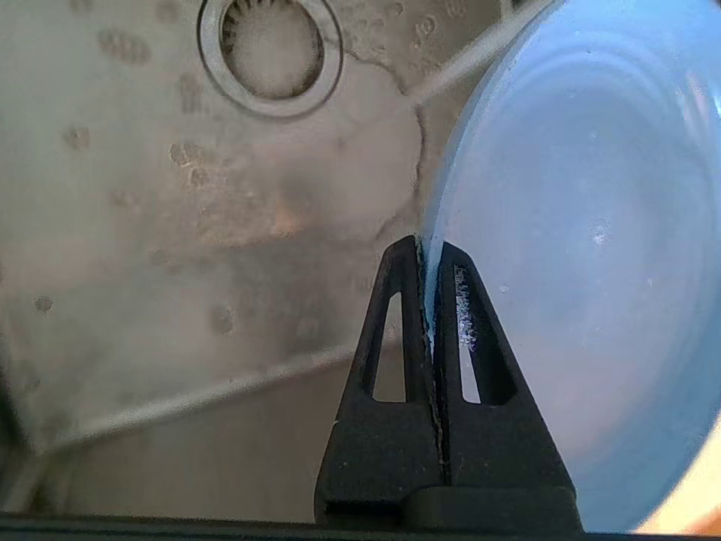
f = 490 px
**Question:** What depth does the camera see the point at <527, 253> at (cm)? Round it.
**Answer:** 17 cm

**Question:** Range to the point at <101, 455> (cm)? Round it.
**Answer:** 35 cm

**Question:** Distance, the point at <101, 455> to the point at <638, 323> (cm)? Round it.
**Answer:** 35 cm

**Question:** Check whether the point at <656, 229> lies at a greater depth than the point at <135, 500>. Write 1 for yes and 0 for no.
**Answer:** 0

**Question:** Would you say the point at <638, 323> lies more than 49 cm from where the camera is? Write 1 for yes and 0 for no.
**Answer:** 0

**Question:** Which of these two is further from the camera: the point at <309, 64>, the point at <658, 429>?
**Answer:** the point at <309, 64>

**Question:** Straight-line distance, the point at <135, 500> to the point at <309, 64> (cm)? Round it.
**Answer:** 34 cm

**Question:** need distance the point at <656, 229> to the point at <527, 253>
Report lengths in cm. Round it.
**Answer:** 7 cm

